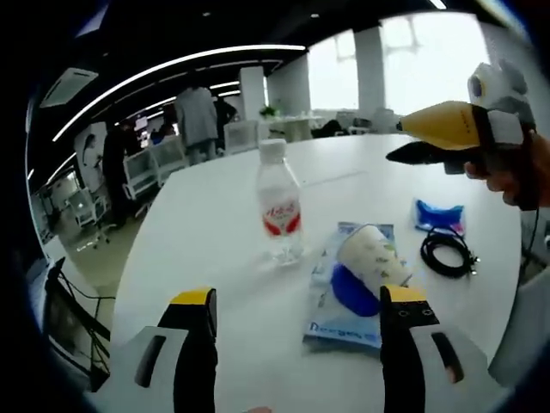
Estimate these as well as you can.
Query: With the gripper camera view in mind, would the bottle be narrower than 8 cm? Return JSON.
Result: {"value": true}
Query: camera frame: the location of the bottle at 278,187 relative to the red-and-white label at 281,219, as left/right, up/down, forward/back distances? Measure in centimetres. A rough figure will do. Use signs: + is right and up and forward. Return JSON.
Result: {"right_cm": 0, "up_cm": 4, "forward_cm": -2}
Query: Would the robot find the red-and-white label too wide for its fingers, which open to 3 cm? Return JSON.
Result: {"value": true}
